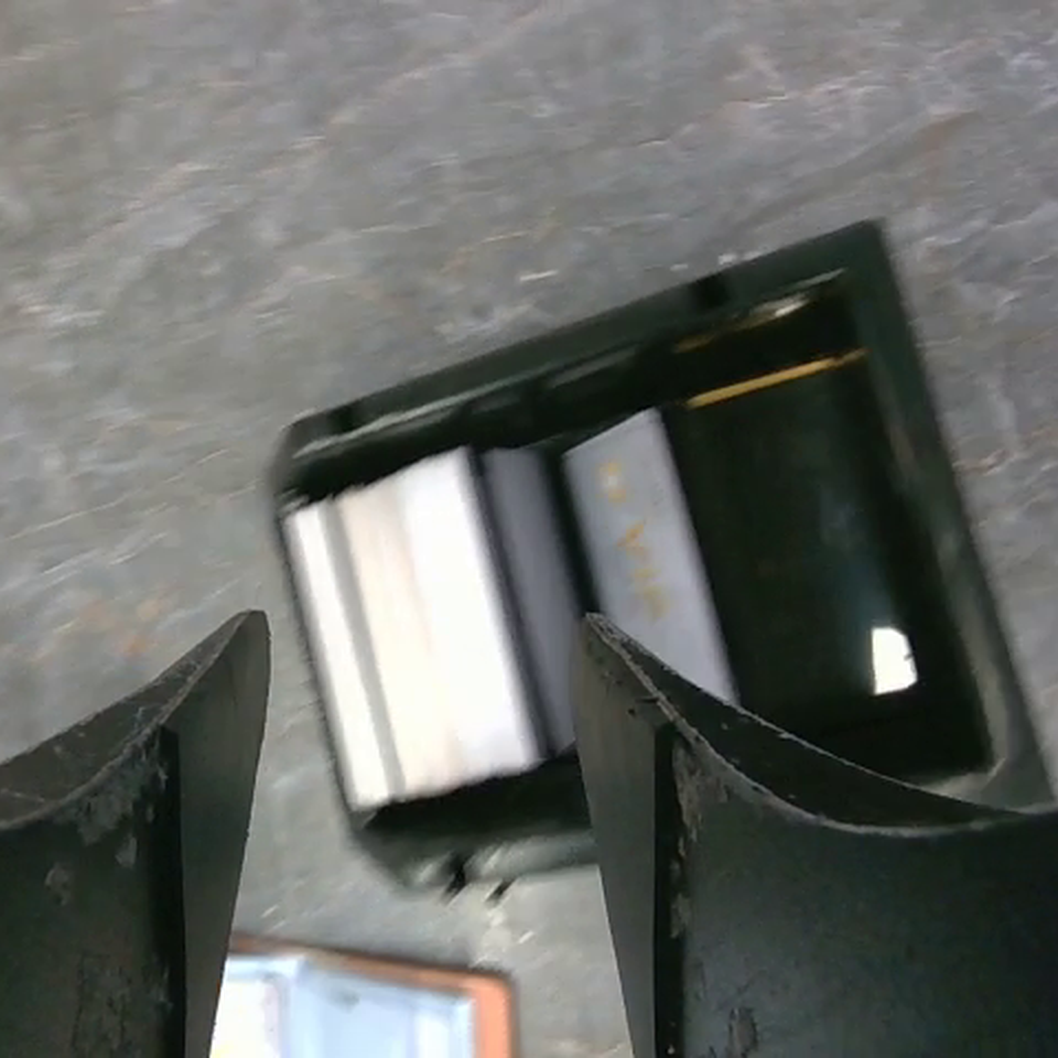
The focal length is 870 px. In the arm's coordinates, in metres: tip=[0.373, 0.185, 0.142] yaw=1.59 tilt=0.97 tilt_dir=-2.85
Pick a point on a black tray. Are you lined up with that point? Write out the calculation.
Black tray: pixel (807, 318)
Spot straight below the gripper: (539, 605)
Offset right in the picture ≈ 0.066 m
Offset up in the picture ≈ 0.065 m
Picture right, in the arm's axes = (cos(yaw), sin(yaw)) = (cos(1.59), sin(1.59)) = (-0.019, 1.000)
Picture up, in the arm's axes = (-sin(yaw), cos(yaw)) = (-1.000, -0.019)
Move = offset right × picture right + offset up × picture up = 0.066 × (-0.019, 1.000) + 0.065 × (-1.000, -0.019) = (-0.066, 0.065) m
Target = tip + move = (0.373, 0.185) + (-0.066, 0.065) = (0.307, 0.250) m
Distance to move = √((-0.066)² + 0.065²) = 0.093 m
Lined up (within 0.02 m)? 0.093 ≥ 0.02, so no
